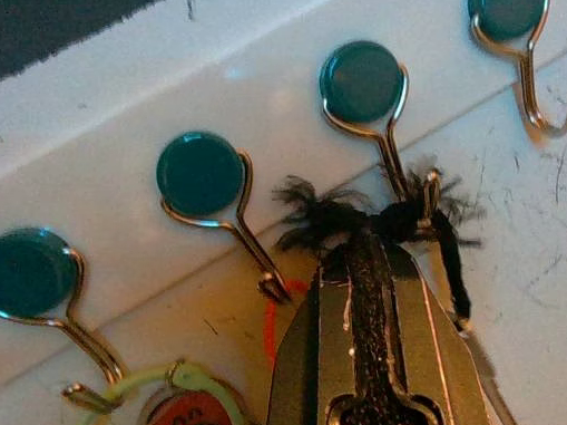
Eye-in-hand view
- What's the distance from my viewpoint to the surface at (166,64)?
a) 20 cm
b) 10 cm
- b)
- Depth estimate for the surface at (54,353), please.
a) 6 cm
b) 11 cm
- b)
- For this image, determine the depth of the surface at (118,18).
a) 5 cm
b) 10 cm
c) 15 cm
d) 7 cm
- b)
- Depth-wise, which is further back, the surface at (301,347) or the surface at (541,5)?
a) the surface at (301,347)
b) the surface at (541,5)
- b)
- dist the surface at (94,322) to the surface at (118,18)?
a) 7 cm
b) 10 cm
c) 5 cm
- a)
- Tell me how far into the scene the surface at (94,322) sits, measured from the camera.
a) 11 cm
b) 20 cm
- a)
- Please tell me the depth of the surface at (296,76) as seen from the camera.
a) 6 cm
b) 11 cm
c) 3 cm
- b)
